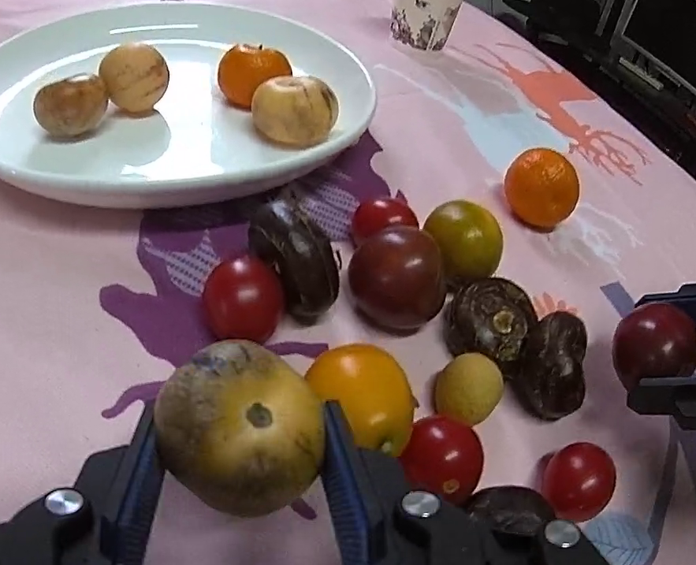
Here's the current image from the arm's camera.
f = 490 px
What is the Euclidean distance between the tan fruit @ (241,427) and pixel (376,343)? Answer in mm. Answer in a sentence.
The Euclidean distance from the tan fruit @ (241,427) to pixel (376,343) measures 102 mm.
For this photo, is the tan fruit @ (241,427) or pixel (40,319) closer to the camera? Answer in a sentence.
In this photo, of the tan fruit @ (241,427) and pixel (40,319), the one closer to the camera is the tan fruit @ (241,427).
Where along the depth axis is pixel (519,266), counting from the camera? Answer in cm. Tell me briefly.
Pixel (519,266) is at a depth of 25 cm.
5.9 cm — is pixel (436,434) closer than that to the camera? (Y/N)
N.
